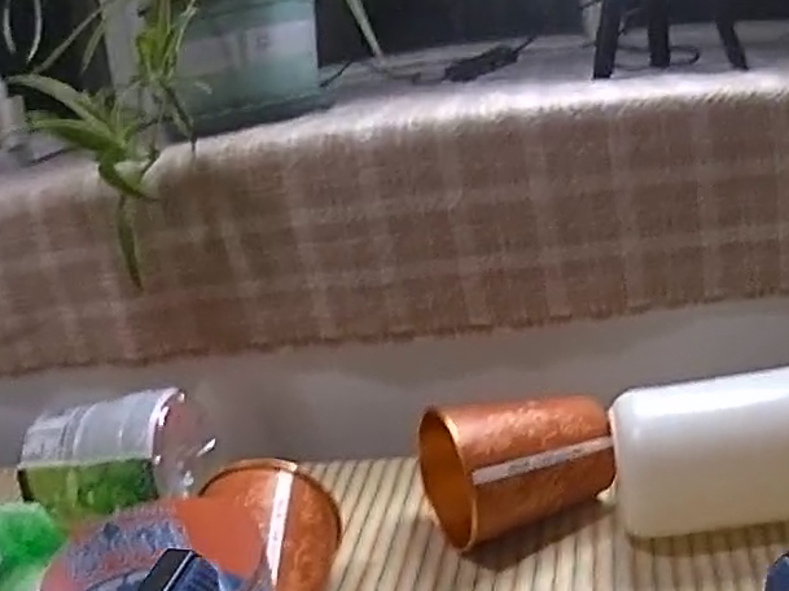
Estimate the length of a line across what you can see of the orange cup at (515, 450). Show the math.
Physical size ≈ 5.9 cm
Edge pixels: (507, 402), (527, 524)
Size in pixels = sqrt((527 - 507)^2 + (524 - 402)^2) = 124 px
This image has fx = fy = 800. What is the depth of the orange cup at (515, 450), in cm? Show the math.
Distance = focal length * physical size / size in pixels = 800 * 5.9 / 124 = 38.1 cm
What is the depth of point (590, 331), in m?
0.49
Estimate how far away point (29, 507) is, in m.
0.36
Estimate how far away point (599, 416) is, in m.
0.40
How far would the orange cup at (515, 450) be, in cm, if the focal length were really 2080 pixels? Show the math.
Distance = focal length * physical size / size in pixels = 2080 * 5.9 / 124 = 99.0 cm
